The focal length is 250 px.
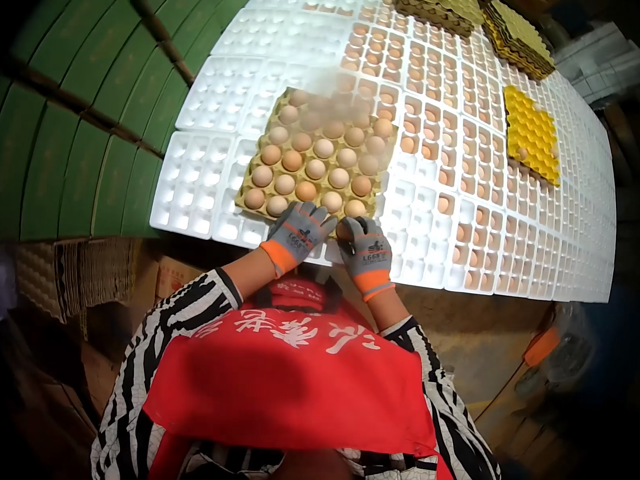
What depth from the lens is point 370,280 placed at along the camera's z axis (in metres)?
0.416

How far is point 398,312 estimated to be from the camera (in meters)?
0.402

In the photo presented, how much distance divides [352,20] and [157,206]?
0.772 metres

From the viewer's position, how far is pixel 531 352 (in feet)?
5.044

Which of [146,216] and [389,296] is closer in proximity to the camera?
[389,296]

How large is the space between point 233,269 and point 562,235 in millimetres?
1095

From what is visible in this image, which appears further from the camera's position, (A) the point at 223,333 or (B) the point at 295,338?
(B) the point at 295,338

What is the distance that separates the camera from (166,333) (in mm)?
256

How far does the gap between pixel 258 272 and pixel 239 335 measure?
0.144 m

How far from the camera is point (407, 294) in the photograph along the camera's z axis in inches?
51.64

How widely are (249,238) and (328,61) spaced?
0.504 metres

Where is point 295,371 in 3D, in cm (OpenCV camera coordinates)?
(-2.4, 12.0, 20.0)

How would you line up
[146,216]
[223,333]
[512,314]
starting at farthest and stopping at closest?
[512,314] → [146,216] → [223,333]

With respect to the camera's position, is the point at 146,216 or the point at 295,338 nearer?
the point at 295,338

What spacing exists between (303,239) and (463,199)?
17.07 inches

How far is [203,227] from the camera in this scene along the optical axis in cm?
53.3

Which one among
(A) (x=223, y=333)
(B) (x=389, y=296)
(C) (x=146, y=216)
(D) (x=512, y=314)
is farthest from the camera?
(D) (x=512, y=314)

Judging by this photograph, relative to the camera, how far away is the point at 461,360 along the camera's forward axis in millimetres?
1423

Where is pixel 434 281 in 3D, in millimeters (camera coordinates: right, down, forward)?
(273, 101, 538)

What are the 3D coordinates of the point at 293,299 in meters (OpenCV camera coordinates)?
(-0.047, 0.106, 0.425)

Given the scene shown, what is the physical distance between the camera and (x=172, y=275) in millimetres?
713

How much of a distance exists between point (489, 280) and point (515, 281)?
0.124 meters

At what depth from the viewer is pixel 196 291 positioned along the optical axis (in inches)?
12.55
